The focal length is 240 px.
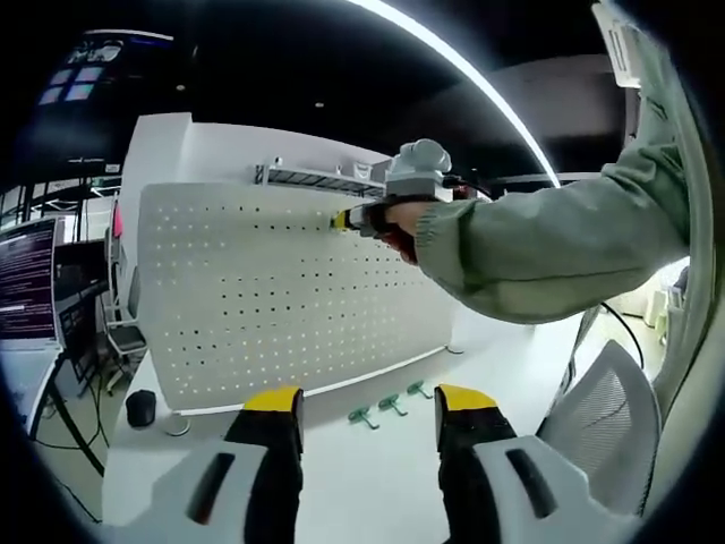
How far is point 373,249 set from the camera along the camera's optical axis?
45.6 cm

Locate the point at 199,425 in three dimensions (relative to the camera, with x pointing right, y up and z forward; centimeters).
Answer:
(-26.9, -24.0, 26.0)

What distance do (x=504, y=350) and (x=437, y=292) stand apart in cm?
29.0

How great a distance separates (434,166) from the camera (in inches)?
9.62

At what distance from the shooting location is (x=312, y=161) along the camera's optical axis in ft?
9.244

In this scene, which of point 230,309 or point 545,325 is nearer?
point 230,309

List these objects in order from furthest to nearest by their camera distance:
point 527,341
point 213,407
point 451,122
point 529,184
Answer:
1. point 529,184
2. point 451,122
3. point 527,341
4. point 213,407

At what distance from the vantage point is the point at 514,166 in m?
3.662

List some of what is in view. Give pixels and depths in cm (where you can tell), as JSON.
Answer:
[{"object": "white table", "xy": [363, 476], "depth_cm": 22.7}, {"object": "monitor", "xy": [28, 281]}, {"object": "grey chair", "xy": [606, 425]}, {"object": "white pegboard mounting plate", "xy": [272, 295], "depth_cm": 35.5}]

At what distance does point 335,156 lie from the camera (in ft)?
9.850

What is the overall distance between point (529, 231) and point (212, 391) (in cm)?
46.5

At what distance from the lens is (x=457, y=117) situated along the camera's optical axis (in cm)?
246.0

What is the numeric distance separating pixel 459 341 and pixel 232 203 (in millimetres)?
703

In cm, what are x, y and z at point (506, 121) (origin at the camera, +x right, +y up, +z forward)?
(189.1, 209.1, 231.7)

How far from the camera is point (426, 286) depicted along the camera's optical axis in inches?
22.15

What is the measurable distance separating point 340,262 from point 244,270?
6.55 inches

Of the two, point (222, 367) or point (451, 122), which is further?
point (451, 122)

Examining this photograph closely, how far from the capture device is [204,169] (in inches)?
80.92
